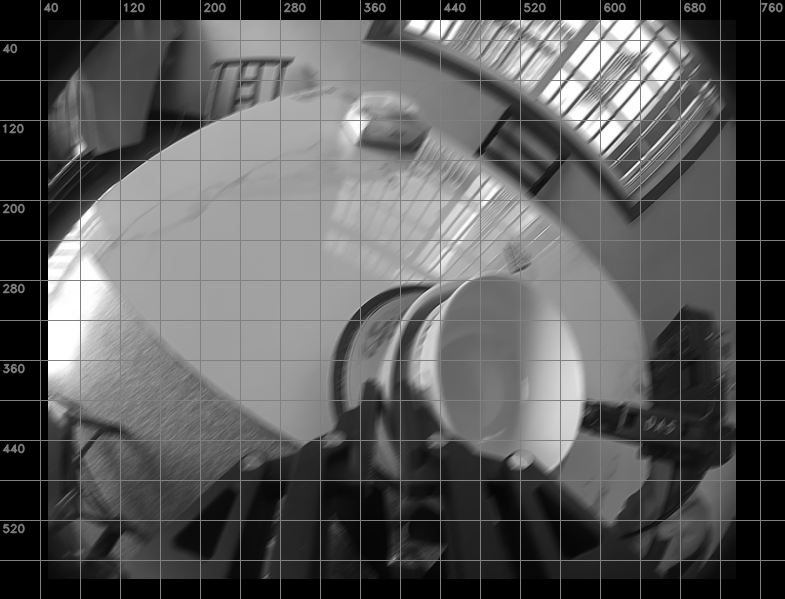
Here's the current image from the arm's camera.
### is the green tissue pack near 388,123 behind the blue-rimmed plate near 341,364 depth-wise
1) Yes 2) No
1

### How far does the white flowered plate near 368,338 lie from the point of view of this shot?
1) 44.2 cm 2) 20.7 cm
2

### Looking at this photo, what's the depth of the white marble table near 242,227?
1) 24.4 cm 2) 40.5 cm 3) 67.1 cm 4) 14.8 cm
1

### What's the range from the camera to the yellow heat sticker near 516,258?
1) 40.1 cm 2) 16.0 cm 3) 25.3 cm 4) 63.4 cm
1

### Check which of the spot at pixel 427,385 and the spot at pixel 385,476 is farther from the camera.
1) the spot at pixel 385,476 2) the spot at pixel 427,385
1

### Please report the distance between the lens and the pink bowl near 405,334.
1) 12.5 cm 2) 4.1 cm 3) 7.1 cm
1

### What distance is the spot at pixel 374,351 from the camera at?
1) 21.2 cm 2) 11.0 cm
1

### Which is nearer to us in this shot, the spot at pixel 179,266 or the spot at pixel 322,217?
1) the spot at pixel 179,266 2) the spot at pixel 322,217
1

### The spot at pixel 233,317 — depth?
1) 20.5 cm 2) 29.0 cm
1

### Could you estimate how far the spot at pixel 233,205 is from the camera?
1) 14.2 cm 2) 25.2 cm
2

